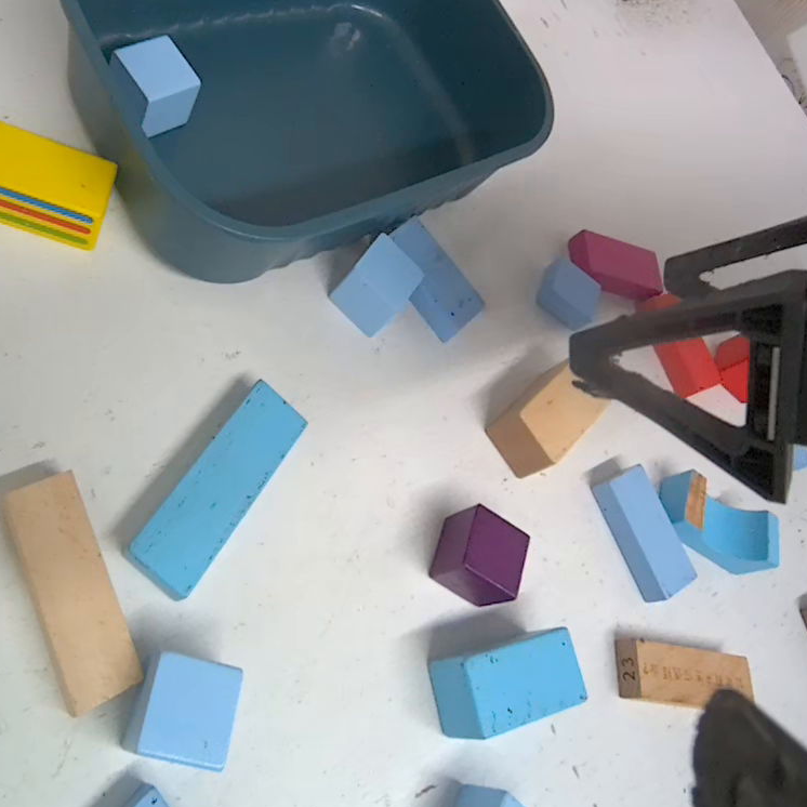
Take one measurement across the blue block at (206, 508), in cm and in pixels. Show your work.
Actual size ≈ 8.5 cm
Opposite edges: (152, 578), (288, 405)
Size in pixels = √((288 - 152)² + (578 - 405)²) = 220 px
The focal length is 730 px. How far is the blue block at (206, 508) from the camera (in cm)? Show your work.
Depth = focal length × actual size / size in pixels = 730 × 8.5 / 220 = 28.2 cm
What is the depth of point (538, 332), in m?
0.42
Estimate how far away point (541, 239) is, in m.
0.45
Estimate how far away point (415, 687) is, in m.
0.31
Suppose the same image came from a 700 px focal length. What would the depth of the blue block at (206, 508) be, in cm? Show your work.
Depth = focal length × actual size / size in pixels = 700 × 8.5 / 220 = 27.0 cm
